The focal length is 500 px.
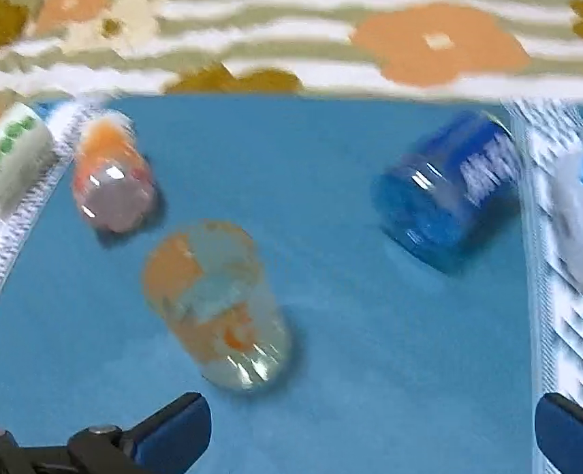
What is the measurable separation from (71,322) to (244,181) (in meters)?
0.165

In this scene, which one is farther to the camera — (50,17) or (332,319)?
(50,17)

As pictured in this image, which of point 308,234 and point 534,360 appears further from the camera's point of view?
point 308,234

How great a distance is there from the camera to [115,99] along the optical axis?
1.613ft

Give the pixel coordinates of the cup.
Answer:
[216,305]

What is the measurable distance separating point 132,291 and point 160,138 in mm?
158

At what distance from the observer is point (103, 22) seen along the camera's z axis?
1.039m

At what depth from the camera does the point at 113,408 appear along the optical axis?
0.942 ft

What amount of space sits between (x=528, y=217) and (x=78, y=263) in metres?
0.330

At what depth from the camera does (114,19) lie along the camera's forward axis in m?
1.036

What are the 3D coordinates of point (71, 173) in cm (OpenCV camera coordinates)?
(-20.0, -5.9, 42.8)

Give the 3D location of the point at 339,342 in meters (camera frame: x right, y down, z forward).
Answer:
(0.028, 0.061, 0.294)

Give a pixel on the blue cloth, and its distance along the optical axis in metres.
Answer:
[335,241], 0.339 metres

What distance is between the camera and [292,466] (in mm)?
252

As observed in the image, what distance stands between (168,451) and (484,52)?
821mm

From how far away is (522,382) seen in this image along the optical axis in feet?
0.849

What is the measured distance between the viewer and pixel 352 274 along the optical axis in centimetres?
32.1

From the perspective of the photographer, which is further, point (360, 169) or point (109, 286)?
point (360, 169)

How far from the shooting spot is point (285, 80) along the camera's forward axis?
2.553ft
